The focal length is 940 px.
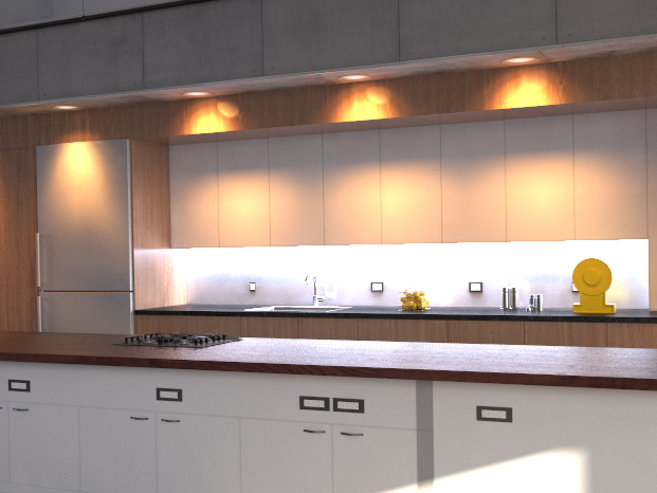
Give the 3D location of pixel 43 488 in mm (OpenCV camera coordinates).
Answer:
(-1638, 1392, 5316)

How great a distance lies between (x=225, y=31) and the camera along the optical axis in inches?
262

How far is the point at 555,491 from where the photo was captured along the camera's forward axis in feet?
13.7

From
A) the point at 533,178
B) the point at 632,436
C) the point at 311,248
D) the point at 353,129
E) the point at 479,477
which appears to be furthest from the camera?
the point at 311,248

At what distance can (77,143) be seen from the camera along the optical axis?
7.72 meters

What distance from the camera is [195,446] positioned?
490cm

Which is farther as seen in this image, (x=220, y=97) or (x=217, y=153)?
(x=217, y=153)

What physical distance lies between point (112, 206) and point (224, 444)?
3317 millimetres

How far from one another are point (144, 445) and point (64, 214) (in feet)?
10.8

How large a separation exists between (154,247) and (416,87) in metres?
2.67

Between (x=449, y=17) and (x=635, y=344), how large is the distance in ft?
7.87

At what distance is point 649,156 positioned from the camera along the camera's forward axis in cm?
653

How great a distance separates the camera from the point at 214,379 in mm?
4853

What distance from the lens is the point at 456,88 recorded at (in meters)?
6.51

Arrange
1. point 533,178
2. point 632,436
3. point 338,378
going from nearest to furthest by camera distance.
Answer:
point 632,436 → point 338,378 → point 533,178

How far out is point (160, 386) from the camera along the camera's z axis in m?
4.99

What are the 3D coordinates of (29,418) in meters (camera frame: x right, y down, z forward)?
(-1.73, 1.00, 5.35)

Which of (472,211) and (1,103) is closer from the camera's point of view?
(472,211)

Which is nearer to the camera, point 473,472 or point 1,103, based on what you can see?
point 473,472

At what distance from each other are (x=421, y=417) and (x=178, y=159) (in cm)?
432

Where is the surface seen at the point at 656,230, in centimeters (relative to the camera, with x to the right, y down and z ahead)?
(224, -11, 651)

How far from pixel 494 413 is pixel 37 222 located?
5.03 m

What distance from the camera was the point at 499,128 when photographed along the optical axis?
6.94m
